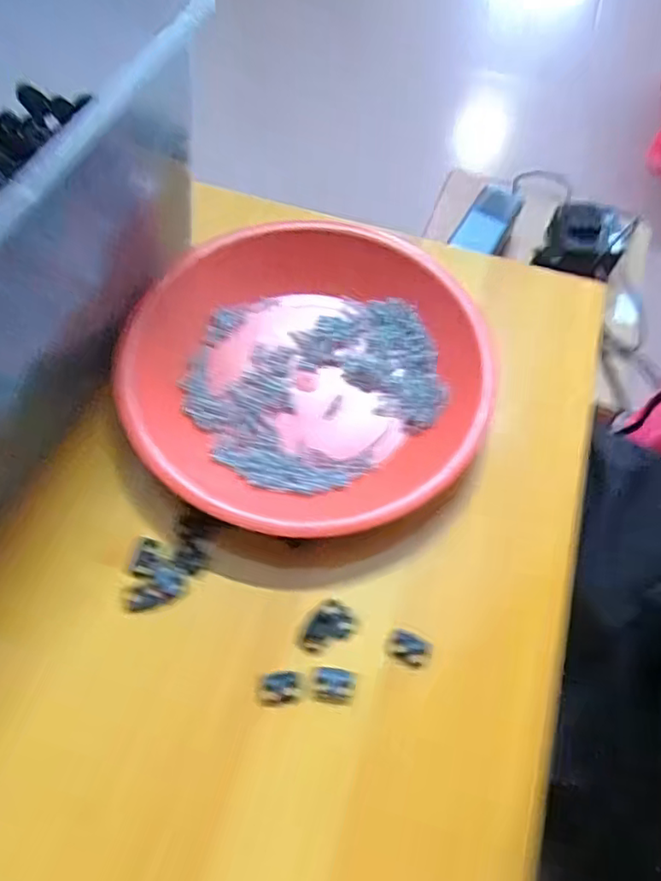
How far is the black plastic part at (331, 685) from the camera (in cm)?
27.5
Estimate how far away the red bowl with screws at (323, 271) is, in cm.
33.7
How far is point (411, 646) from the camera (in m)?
0.28
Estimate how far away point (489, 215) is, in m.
0.72
